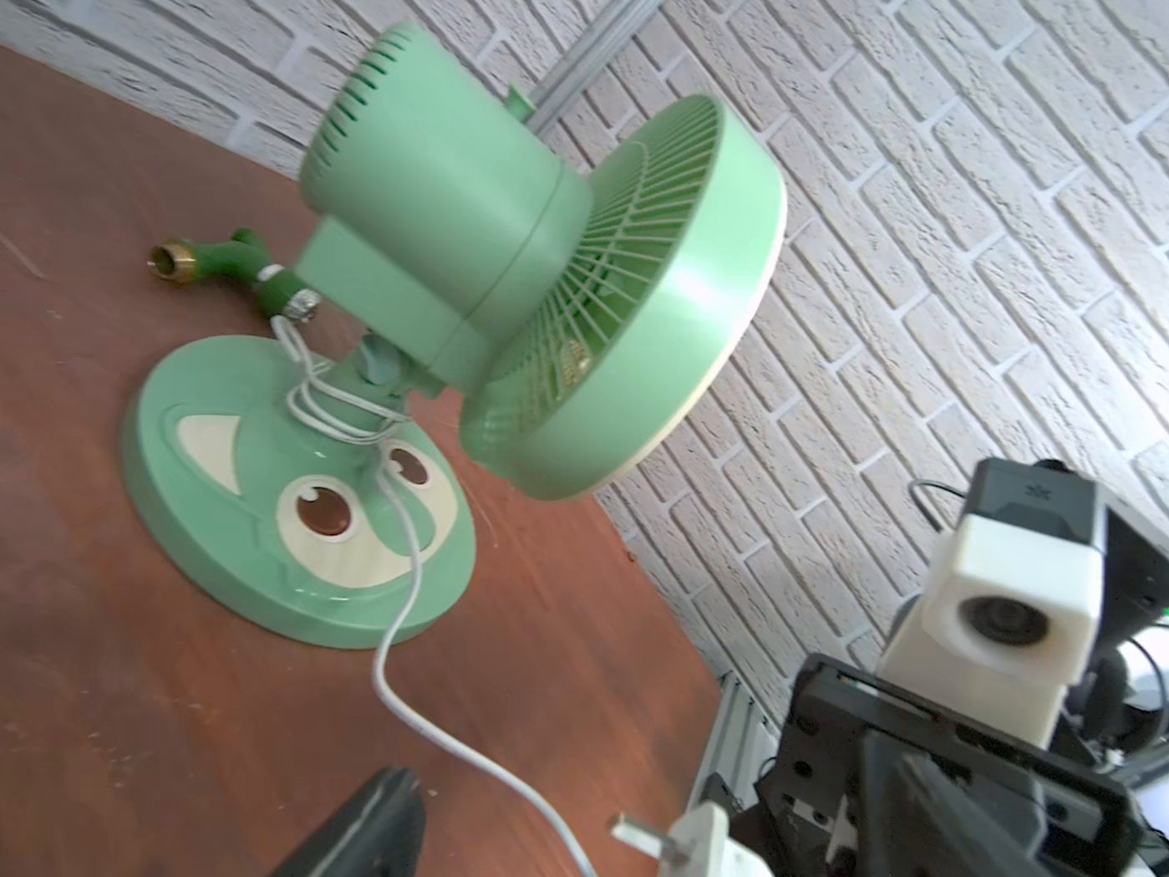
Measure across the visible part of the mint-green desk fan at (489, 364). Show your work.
True size ≈ 17.5 cm
Opposite edges: (308, 244), (635, 462)
Size in pixels = √((635 − 308)² + (462 − 244)²) = 393 px
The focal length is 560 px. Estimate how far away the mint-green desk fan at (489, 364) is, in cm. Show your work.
Depth = focal length × true size ÷ size in pixels = 560 × 17.5 ÷ 393 = 24.9 cm
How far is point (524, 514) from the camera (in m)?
0.517
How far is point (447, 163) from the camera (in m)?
0.238
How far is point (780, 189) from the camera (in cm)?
25.4
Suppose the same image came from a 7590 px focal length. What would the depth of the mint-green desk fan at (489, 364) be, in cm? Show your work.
Depth = focal length × true size ÷ size in pixels = 7590 × 17.5 ÷ 393 = 338.0 cm
